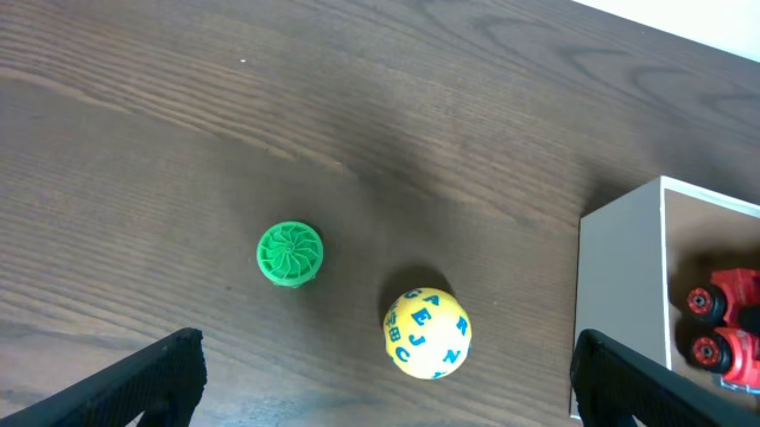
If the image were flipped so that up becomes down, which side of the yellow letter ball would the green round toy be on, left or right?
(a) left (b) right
(a)

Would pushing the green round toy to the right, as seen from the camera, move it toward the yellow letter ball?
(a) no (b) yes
(b)

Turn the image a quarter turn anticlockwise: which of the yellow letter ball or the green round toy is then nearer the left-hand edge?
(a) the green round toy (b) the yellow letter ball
(a)

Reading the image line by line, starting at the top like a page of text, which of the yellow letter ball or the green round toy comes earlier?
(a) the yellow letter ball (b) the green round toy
(b)

